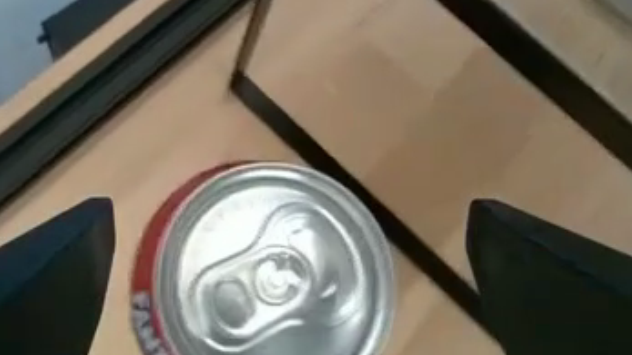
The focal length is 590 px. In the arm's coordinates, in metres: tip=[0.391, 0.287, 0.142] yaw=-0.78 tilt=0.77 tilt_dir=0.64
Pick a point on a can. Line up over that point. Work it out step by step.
Can: at (263, 277)
Going straight down, the gripper lands at: (266, 246)
Gap right in the picture ≈ 0.000 m
Gap up in the picture ≈ -0.007 m
Picture right, in the arm's axes = (cos(yaw), sin(yaw)) = (cos(-0.78), sin(-0.78)) = (0.711, -0.703)
Picture up, in the arm's axes = (-sin(yaw), cos(yaw)) = (0.703, 0.711)
Move = gap right · picture right + gap up · picture up = 0.000 · (0.711, -0.703) + (-0.007) · (0.703, 0.711) = (-0.005, -0.005) m
Target = tip + move = (0.391, 0.287) + (-0.005, -0.005) = (0.386, 0.282) m
Length of the move = √((-0.005)² + (-0.005)²) = 0.007 m
Already lined up (within 0.02 m)? 0.007 < 0.02, so yes
